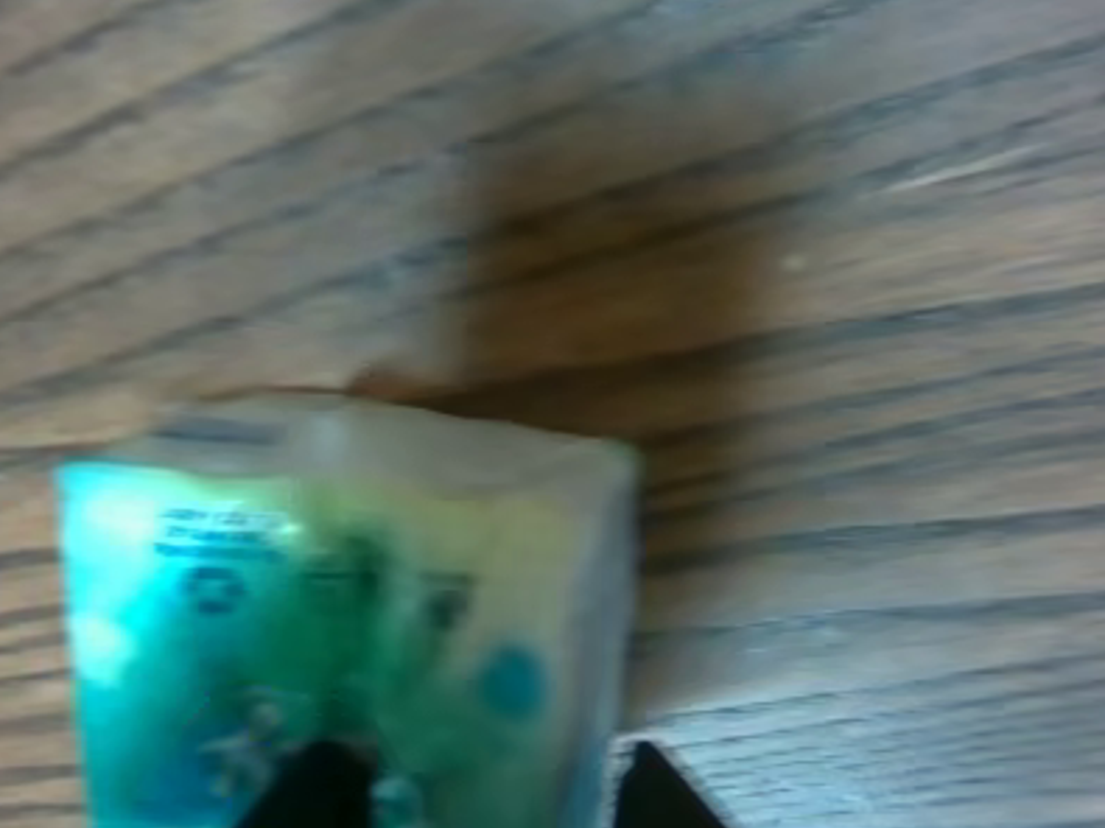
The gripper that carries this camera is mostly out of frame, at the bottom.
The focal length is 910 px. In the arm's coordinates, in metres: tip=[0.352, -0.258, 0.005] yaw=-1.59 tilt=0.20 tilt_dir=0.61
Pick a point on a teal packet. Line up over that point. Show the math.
Teal packet: pixel (351, 560)
Spot straight below the gripper: (461, 790)
Gap right in the picture ~ -0.009 m
Gap up in the picture ~ 0.029 m
Picture right, in the arm's axes = (cos(yaw), sin(yaw)) = (cos(-1.59), sin(-1.59)) = (-0.019, -1.000)
Picture up, in the arm's axes = (-sin(yaw), cos(yaw)) = (1.000, -0.019)
Move = gap right * picture right + gap up * picture up = -0.009 * (-0.019, -1.000) + 0.029 * (1.000, -0.019) = (0.029, 0.008) m
Target = tip + move = (0.352, -0.258) + (0.029, 0.008) = (0.381, -0.250) m
Distance to move = sqrt(0.029**2 + 0.008**2) = 0.030 m
Lined up before the move (within 0.02 m)? 0.030 >= 0.02, so no
